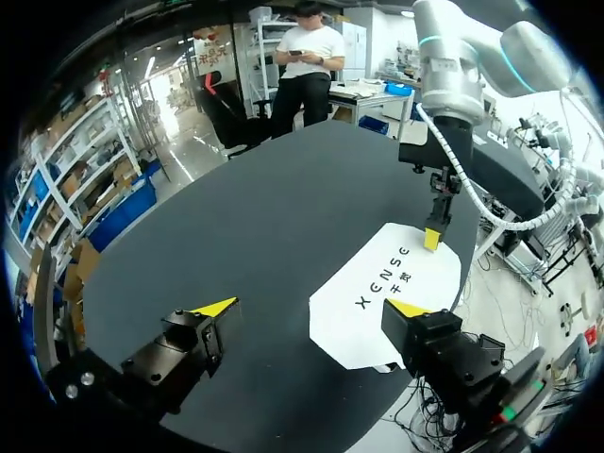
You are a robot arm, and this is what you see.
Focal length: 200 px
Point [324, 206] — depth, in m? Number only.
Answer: 0.427
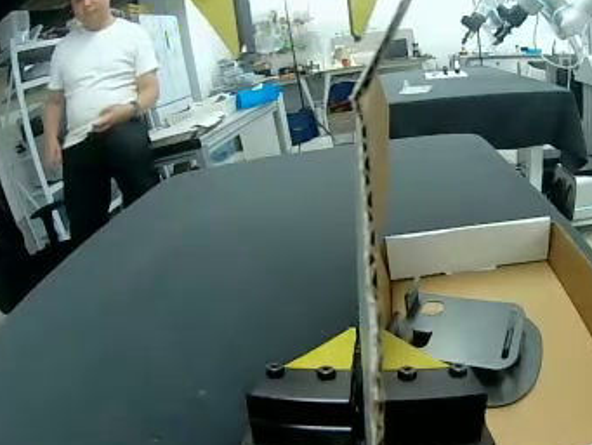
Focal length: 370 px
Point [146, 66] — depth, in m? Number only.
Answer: 1.320
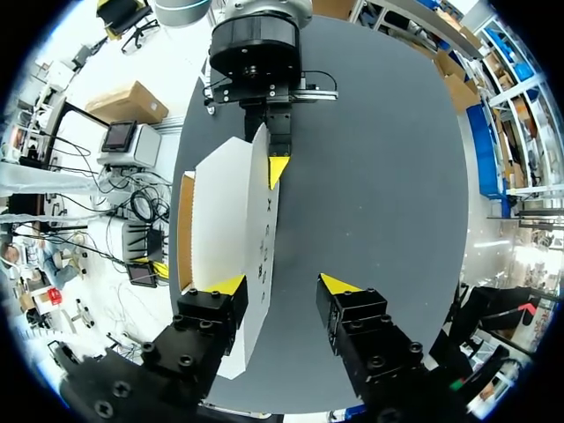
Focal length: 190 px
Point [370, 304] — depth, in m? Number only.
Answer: 0.072
